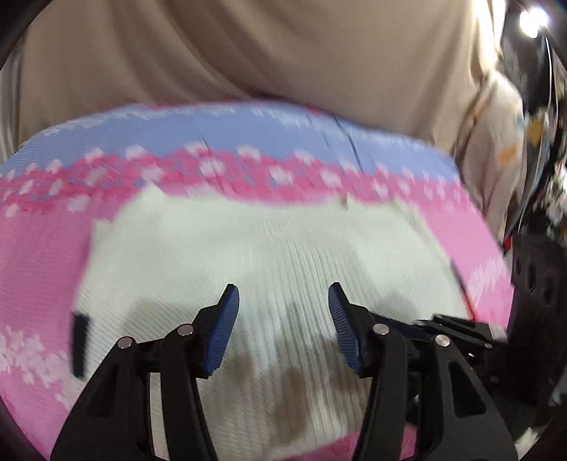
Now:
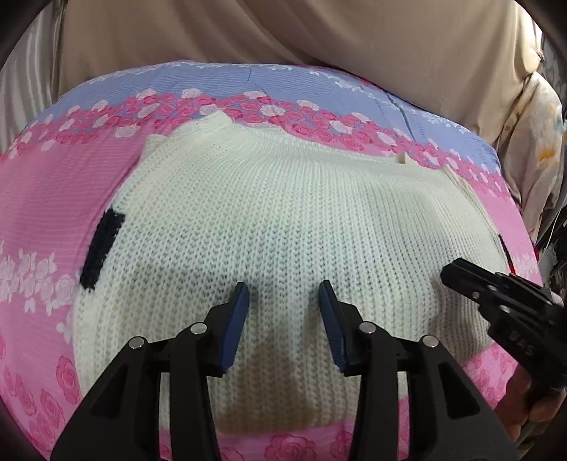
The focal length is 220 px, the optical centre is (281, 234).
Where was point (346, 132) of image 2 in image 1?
[287, 181]
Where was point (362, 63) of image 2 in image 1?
[308, 92]
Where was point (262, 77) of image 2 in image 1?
[204, 124]
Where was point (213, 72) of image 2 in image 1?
[157, 123]
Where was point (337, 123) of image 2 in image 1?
[277, 171]
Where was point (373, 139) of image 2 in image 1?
[316, 182]
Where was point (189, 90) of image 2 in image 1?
[133, 148]
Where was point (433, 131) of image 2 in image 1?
[383, 156]
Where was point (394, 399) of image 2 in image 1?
on the gripper
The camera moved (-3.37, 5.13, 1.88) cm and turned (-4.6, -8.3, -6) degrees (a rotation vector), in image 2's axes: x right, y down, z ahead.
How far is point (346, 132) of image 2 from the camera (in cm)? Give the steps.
Same point in image 1: (287, 181)
Lens distortion: too large to triangulate
Depth by eye ≈ 29.6 cm
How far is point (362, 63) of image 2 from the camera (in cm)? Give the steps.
Same point in image 1: (308, 92)
Lens distortion: too large to triangulate
Depth by eye ≈ 40.7 cm
